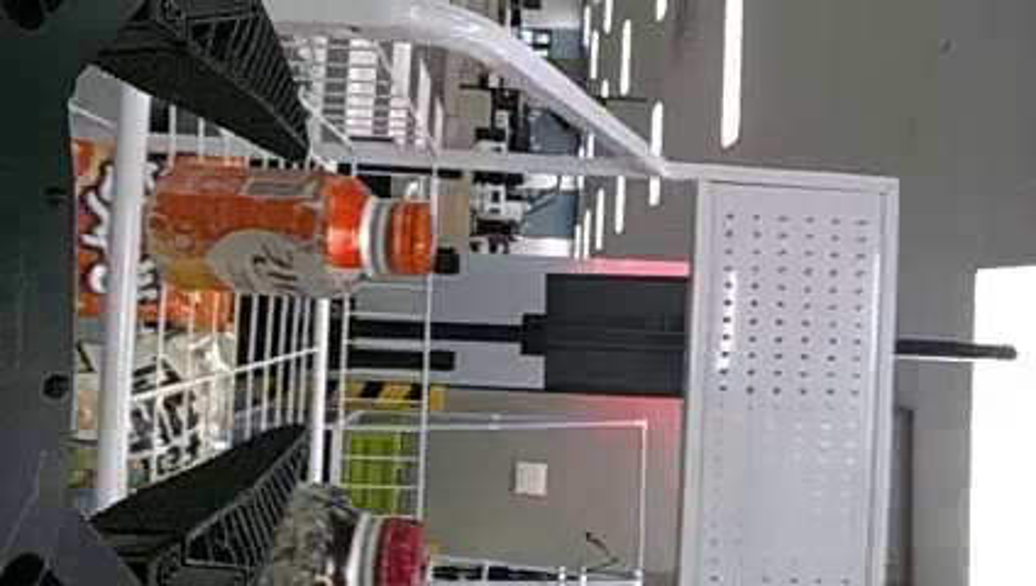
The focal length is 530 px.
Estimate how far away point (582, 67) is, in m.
11.563
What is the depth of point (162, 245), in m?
0.248
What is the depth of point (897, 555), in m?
2.087
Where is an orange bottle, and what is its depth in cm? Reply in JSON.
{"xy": [267, 233], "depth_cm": 24.1}
